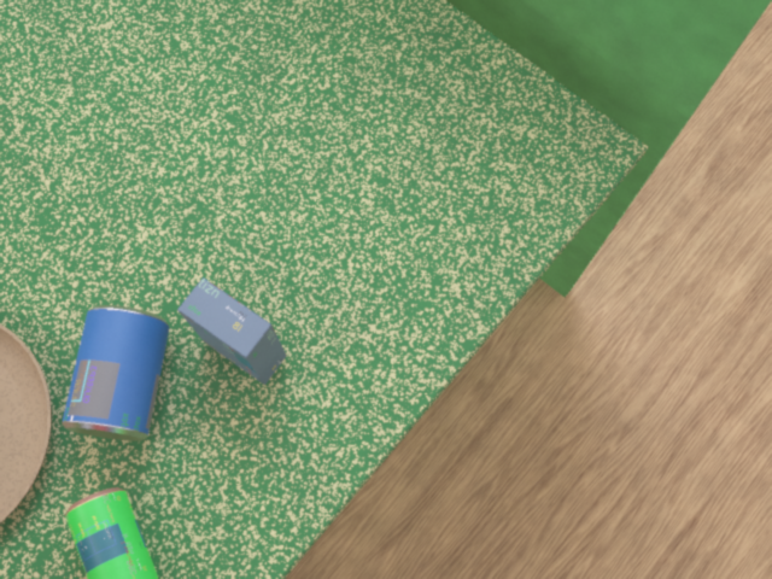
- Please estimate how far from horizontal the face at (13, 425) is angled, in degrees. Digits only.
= 0
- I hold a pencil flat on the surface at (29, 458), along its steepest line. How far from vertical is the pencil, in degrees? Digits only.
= 64
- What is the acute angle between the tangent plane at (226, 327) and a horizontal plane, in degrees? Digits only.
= 0
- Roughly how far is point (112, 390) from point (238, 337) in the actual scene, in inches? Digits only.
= 5.0
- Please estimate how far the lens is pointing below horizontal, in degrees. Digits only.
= 73
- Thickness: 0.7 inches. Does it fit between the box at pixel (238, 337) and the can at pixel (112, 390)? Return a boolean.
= true
